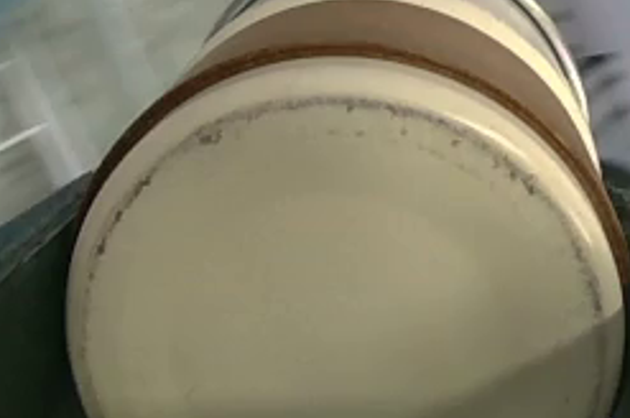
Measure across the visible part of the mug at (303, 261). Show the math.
Physical span ≈ 6.2 cm
Endpoints: (72, 261), (626, 261)
Span in the image = 626 - 72 = 554 px
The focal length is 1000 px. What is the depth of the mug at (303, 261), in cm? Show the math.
Distance = focal length × physical span / span in the image = 1000 × 6.2 / 554 = 11.2 cm
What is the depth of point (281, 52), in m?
0.11
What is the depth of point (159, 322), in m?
0.11
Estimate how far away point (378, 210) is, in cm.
10.9
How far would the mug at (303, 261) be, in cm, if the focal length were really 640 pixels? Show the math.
Distance = focal length × physical span / span in the image = 640 × 6.2 / 554 = 7.2 cm
